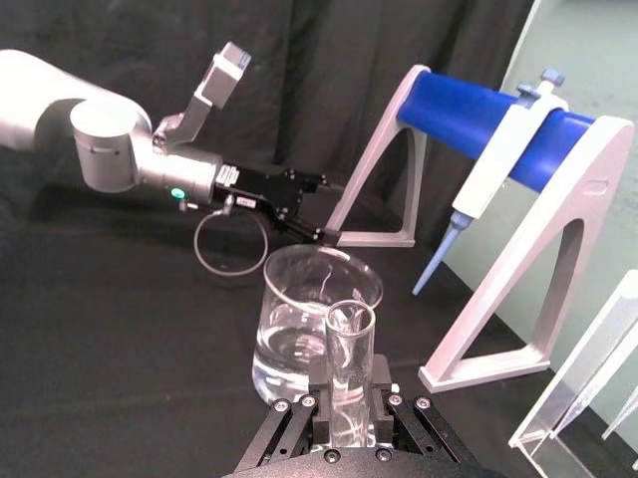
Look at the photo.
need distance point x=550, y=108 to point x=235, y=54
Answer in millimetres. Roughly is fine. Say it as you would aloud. Two hundred seventy-five millimetres.
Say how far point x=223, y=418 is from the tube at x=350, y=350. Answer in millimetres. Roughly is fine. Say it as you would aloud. Two hundred forty millimetres.
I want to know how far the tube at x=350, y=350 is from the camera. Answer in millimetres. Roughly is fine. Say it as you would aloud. One hundred twenty-eight millimetres.
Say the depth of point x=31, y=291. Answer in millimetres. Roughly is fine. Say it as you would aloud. Three hundred ninety-seven millimetres.
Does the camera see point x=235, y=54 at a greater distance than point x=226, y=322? No.
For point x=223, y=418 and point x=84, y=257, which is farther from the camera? Point x=84, y=257.
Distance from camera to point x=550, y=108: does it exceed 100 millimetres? Yes.
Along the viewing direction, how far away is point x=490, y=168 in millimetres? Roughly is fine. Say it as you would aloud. Three hundred forty-nine millimetres.
